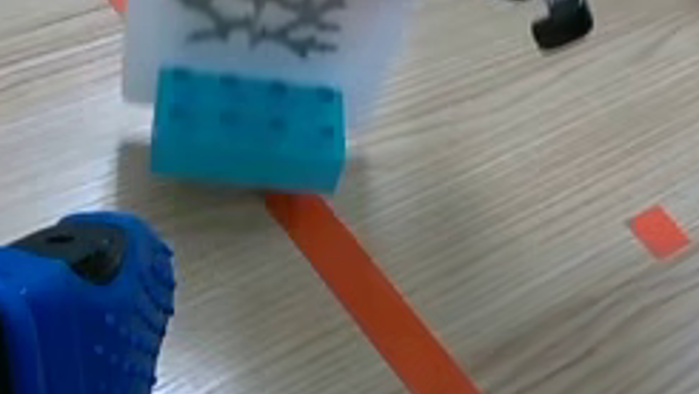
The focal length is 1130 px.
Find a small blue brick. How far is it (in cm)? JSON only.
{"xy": [226, 129], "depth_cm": 36.2}
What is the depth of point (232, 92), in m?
0.370
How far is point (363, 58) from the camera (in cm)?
37.5
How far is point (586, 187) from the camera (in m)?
0.432
